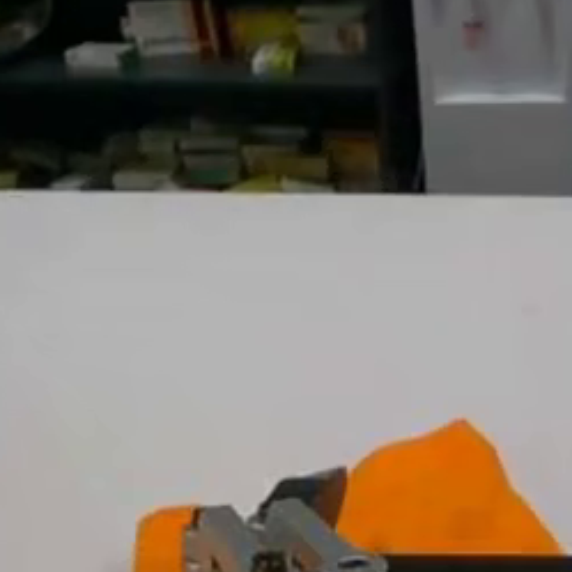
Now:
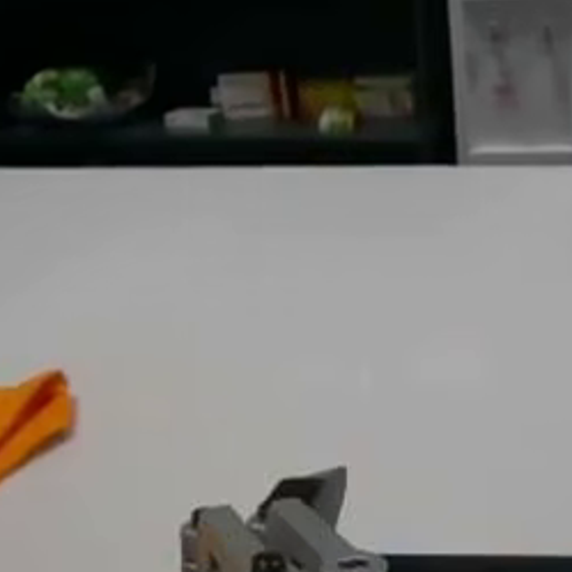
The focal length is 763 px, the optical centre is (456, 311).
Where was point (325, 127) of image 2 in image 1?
[259, 69]
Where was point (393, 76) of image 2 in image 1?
[342, 5]
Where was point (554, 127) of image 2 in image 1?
[536, 71]
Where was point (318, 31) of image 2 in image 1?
out of view
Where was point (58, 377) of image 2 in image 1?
out of view
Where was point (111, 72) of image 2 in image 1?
out of view
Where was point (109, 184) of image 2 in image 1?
out of view
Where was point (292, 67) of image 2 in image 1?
out of view
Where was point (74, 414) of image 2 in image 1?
out of view
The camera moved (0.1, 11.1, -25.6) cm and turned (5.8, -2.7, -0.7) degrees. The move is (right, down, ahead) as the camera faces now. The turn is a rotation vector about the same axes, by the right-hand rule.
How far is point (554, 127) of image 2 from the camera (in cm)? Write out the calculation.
In image 1: (536, 71)
Lens distortion: small
With the camera's turn undone = (536, 71) rotated by (-5.8, 2.7, 0.7) degrees = (572, 154)
Shift in y = 154 - 127 = 27 px
Pixels from centre = 154 - 311 = -157 px
Depth = (focal length * move down - pixels from centre * move ahead) / shift = (763 * 11.1 - (-157) * (-25.6)) / 27 = (8469.3 - 4019.2) / 27 = 4450.1 / 27 = 164.8 cm
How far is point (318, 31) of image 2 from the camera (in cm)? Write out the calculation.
In image 1: out of view, so can't triangulate
Estimated depth: about 194.4 cm
